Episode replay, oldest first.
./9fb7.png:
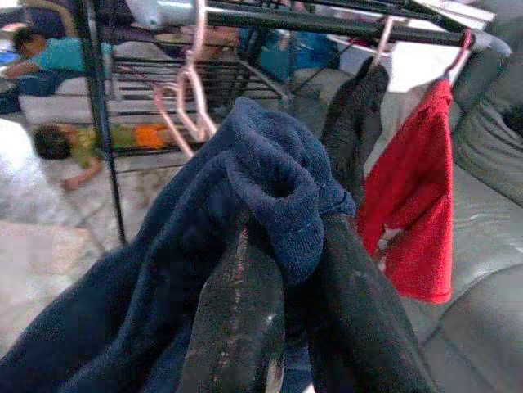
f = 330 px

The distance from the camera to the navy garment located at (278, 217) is 6 cm.
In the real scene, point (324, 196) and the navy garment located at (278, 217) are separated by 2 cm, point to point.
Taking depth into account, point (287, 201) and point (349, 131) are 39 cm apart.
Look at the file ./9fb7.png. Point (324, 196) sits 8 cm from the camera.
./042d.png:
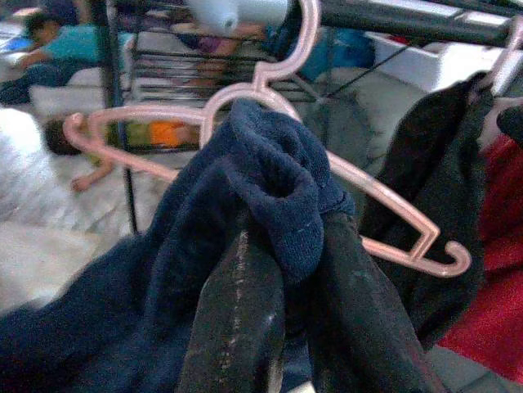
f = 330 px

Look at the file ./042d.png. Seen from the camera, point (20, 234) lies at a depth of 97 cm.
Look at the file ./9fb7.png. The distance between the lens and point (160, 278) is 11 cm.
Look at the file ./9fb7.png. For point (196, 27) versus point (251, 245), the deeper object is point (196, 27).
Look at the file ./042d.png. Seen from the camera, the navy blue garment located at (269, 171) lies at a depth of 7 cm.
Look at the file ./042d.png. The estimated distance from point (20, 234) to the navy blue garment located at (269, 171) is 116 cm.
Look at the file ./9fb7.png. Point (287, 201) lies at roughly 6 cm from the camera.
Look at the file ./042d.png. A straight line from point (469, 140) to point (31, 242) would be 110 cm long.
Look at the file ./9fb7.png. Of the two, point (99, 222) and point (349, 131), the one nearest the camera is point (349, 131).
